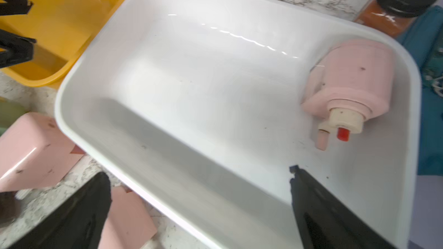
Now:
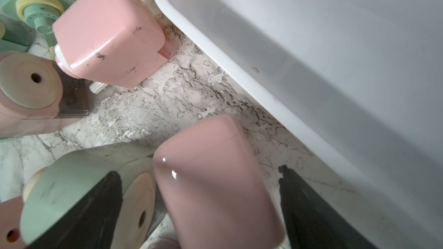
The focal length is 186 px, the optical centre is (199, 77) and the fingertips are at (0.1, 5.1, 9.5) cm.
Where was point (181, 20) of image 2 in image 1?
[75, 136]
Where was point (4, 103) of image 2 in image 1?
out of view
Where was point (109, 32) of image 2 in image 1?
[24, 153]
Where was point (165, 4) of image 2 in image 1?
[65, 127]
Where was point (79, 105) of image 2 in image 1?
[6, 214]
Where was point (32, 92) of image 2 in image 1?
out of view
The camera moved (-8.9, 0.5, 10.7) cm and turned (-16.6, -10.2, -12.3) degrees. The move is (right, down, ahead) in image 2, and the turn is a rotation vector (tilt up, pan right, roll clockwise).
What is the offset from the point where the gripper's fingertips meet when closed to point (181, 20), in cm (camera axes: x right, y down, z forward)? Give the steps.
Same point in image 1: (75, 136)
Lens distortion: small
With the camera's turn undone = (75, 136) rotated by (16.6, 10.2, 12.3) degrees = (118, 57)
Shift in x = 118 - 181 = -63 px
Pixels from centre = 118 - 199 = -81 px
Depth = (focal length * move right - pixels from centre * move ahead) / shift = (186 * (-8.9) - (-81) * 10.7) / (-63) = (-1655.4 - (-866.7)) / (-63) = -788.7 / (-63) = 12.5 cm
Right of the camera ~ -1.2 cm
Down from the camera ~ -3.6 cm
Offset = (right, down, depth) - fingertips = (-1.2, -3.6, 12.5) - (0.1, 5.1, 9.5) = (-1.3, -8.7, 3.0) cm
Between the fingers? no
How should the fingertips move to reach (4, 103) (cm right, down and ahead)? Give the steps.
Same point in image 1: out of view, so can't triangulate
Estimated depth ~ 13.9 cm
Right of the camera = (x - centre x) * depth / focal length = (4 - 199) * 13.9 / 186 = -14.6 cm
Down from the camera = (y - centre y) * depth / focal length = (103 - 77) * 13.9 / 186 = 1.9 cm
Offset = (right, down, depth) - fingertips = (-14.6, 1.9, 13.9) - (0.1, 5.1, 9.5) = (-14.7, -3.2, 4.4) cm
Between the fingers? no
